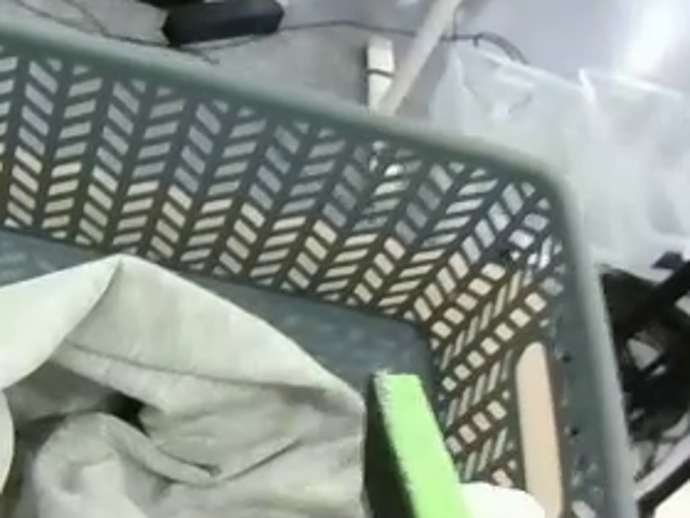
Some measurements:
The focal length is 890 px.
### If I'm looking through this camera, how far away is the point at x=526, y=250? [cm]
39.8 cm or so.

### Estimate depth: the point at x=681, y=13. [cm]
289.0 cm or so.

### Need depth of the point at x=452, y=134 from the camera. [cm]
The camera is 37.4 cm from the point at x=452, y=134.

